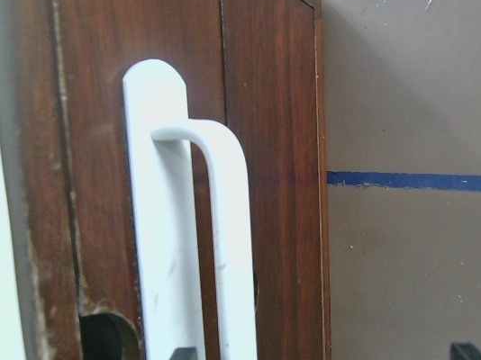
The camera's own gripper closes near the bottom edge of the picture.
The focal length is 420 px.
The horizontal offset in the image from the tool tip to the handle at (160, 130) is 2.2 inches to the left.
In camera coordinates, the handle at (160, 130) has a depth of 5.6 inches.
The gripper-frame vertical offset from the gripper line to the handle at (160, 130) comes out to 3.3 inches up.
